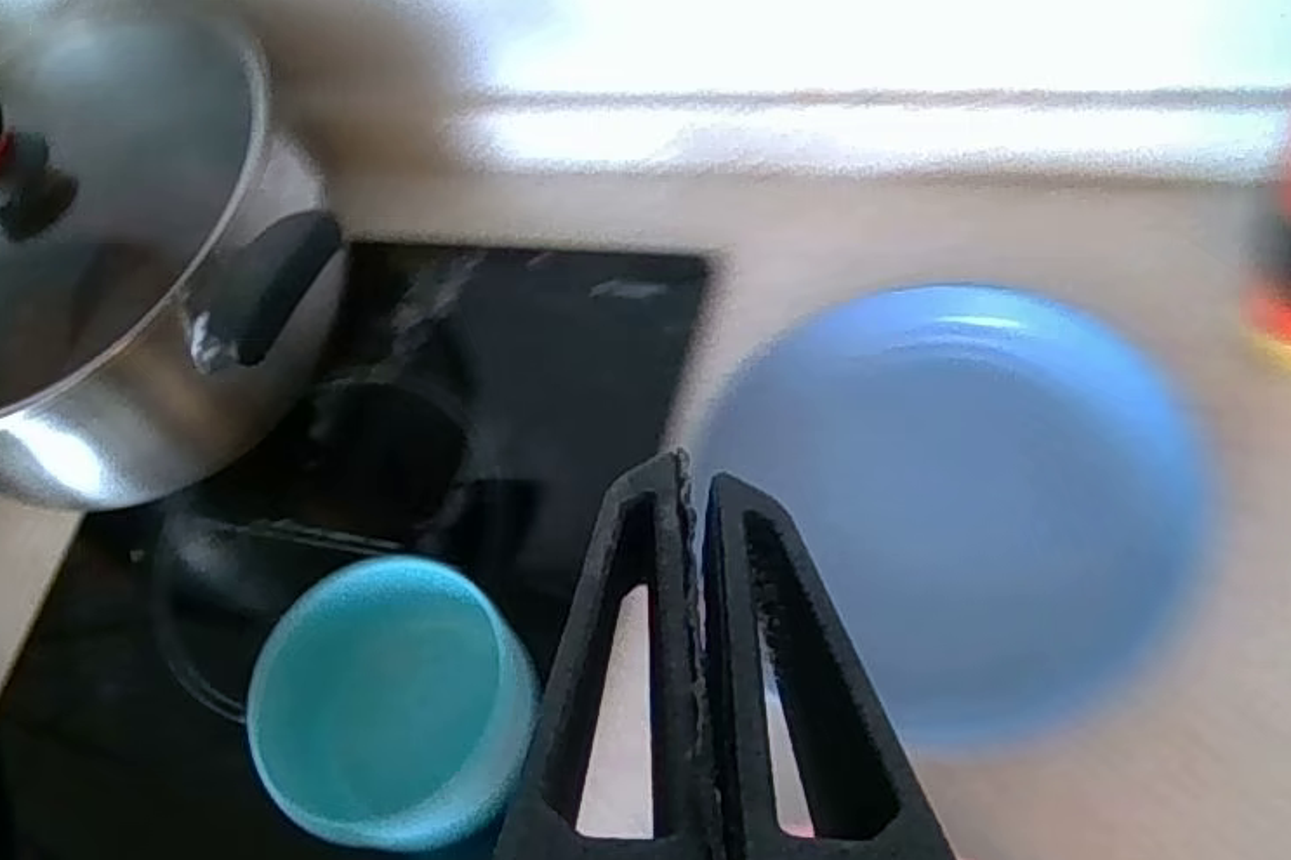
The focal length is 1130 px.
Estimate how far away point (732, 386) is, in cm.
49.9
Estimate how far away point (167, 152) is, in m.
0.531
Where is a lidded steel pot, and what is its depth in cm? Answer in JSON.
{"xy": [52, 273], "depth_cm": 50.9}
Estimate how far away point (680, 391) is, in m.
0.515
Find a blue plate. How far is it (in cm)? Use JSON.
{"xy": [989, 502], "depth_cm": 45.8}
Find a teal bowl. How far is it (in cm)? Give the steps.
Pixel: (390, 699)
Edge pixels: (359, 848), (425, 559)
Size in pixels = √((425 − 359)² + (848 − 559)²) = 296 px
Physical size ≈ 11.5 cm
Depth = focal length × physical size ÷ size in pixels = 1130 × 11.5 ÷ 296 = 43.9 cm
